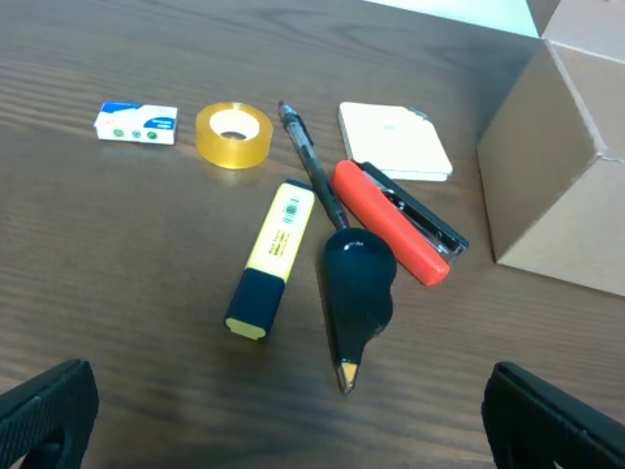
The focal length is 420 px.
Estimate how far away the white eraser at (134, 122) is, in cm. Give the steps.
True size ≈ 5.3 cm
Edge pixels: (97, 119), (175, 126)
Apparent size = √((175 - 97)² + (126 - 119)²) = 78 px
Distance from the camera = focal length × true size / apparent size = 420 × 5.3 / 78 = 28.5 cm
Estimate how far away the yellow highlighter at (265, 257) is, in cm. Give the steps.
True size ≈ 2.4 cm
Edge pixels: (251, 252), (291, 266)
Apparent size = √((291 - 251)² + (266 - 252)²) = 42 px
Distance from the camera = focal length × true size / apparent size = 420 × 2.4 / 42 = 24.0 cm
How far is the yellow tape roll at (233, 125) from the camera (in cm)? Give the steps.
True size ≈ 5.3 cm
Edge pixels: (197, 136), (271, 136)
Apparent size = 271 - 197 = 74 px
Distance from the camera = focal length × true size / apparent size = 420 × 5.3 / 74 = 30.1 cm
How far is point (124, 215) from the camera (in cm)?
26.1
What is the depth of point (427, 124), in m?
0.358
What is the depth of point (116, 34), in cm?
38.8
